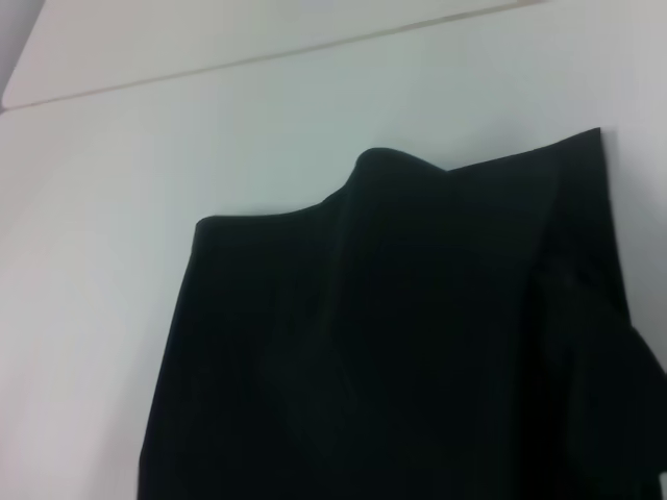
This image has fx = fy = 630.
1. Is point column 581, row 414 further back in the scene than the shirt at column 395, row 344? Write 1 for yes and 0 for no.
0
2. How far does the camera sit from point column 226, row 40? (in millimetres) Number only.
525
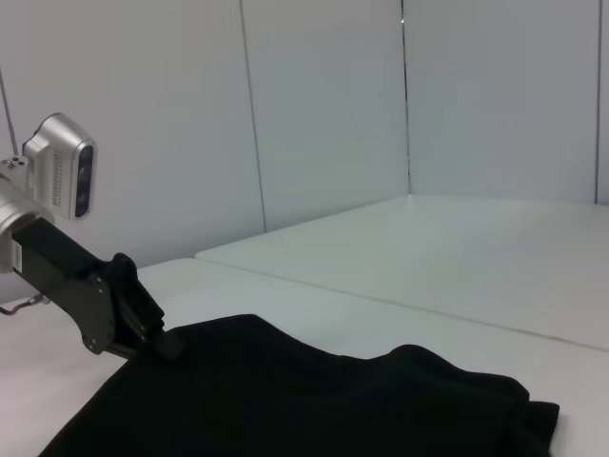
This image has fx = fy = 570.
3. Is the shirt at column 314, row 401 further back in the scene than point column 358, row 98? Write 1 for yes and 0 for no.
0
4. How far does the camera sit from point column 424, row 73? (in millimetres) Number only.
1212
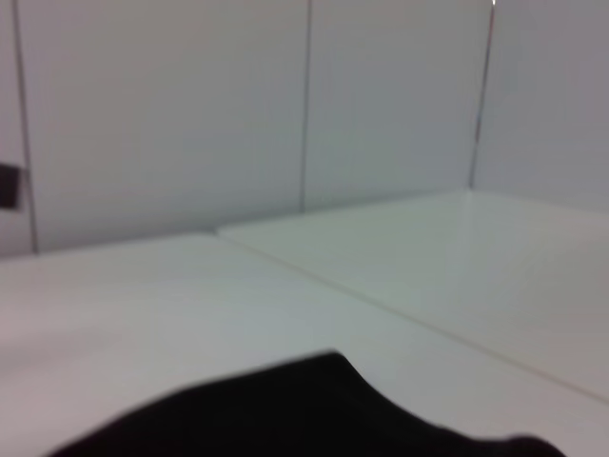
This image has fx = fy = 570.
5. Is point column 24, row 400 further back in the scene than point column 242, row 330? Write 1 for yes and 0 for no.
0
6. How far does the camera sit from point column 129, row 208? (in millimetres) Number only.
775
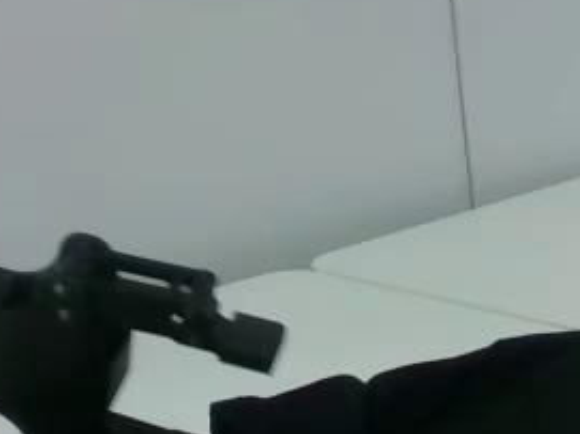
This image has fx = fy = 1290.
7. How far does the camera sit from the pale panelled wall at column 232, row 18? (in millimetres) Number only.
911
